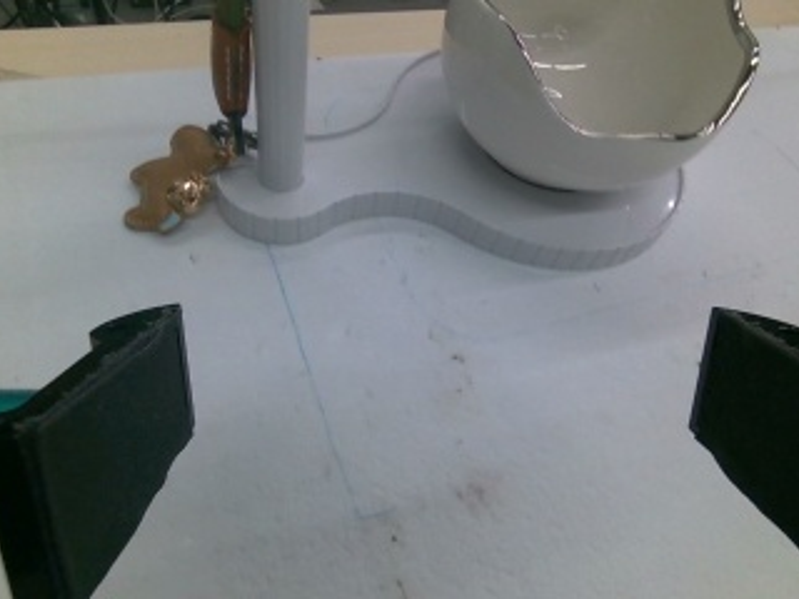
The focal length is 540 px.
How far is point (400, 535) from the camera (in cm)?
18.1
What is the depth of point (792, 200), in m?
0.319
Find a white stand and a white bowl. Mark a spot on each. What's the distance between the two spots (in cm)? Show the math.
White stand: pixel (408, 168), depth ≈ 26.3 cm
White bowl: pixel (598, 83), depth ≈ 28.5 cm
Gap in the image plane ≈ 11.4 cm
Depth gap = 28.5 - 26.3 = 2.2 cm
Total distance = √(gap in the image plane² + depth gap²) = √(11.4² + 2.2²) = 11.6 cm
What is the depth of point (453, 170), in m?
0.266
